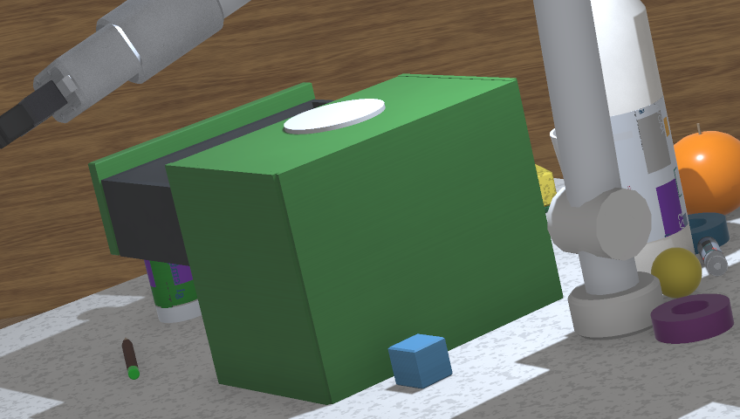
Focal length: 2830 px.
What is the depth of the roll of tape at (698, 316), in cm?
223.6
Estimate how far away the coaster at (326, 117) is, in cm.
241.8
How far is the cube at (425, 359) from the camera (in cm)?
228.4
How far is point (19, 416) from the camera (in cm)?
247.1
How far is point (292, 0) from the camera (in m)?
5.877
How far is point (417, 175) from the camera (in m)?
2.347
